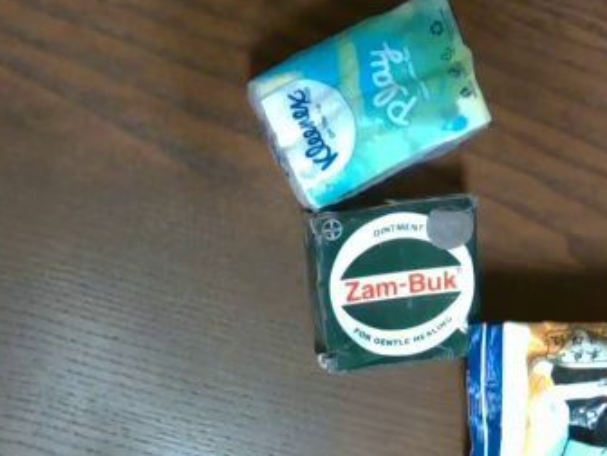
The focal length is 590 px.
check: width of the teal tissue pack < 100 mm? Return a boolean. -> true
